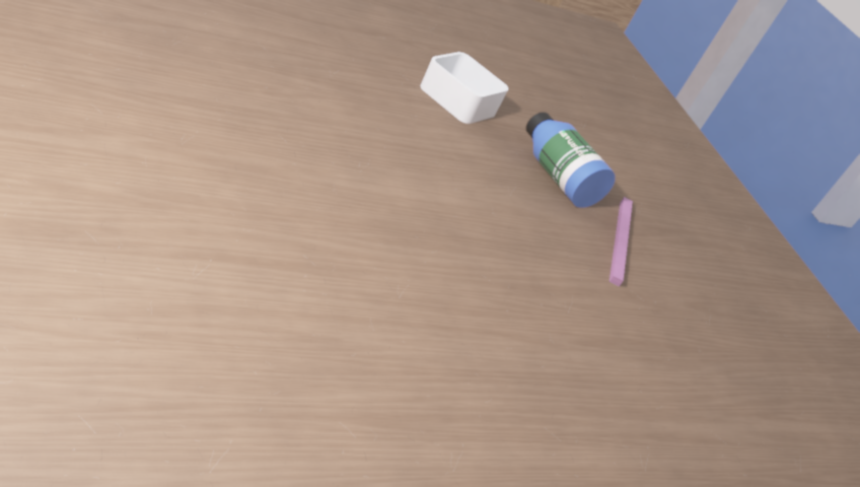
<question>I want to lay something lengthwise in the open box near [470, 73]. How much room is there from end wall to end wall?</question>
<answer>2.7 inches</answer>
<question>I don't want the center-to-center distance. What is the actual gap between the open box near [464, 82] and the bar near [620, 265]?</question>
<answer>6.6 inches</answer>
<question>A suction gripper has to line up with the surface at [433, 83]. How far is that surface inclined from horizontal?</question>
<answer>90 degrees</answer>
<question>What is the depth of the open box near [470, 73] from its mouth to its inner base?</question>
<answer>1.3 inches</answer>
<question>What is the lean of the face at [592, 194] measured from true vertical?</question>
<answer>0 degrees</answer>
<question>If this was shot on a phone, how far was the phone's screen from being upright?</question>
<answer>35 degrees</answer>
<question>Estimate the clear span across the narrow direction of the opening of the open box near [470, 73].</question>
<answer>2.2 inches</answer>
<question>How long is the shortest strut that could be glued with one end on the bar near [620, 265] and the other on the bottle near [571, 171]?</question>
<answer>1.0 inches</answer>
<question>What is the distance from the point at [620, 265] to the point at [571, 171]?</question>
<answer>4.3 inches</answer>
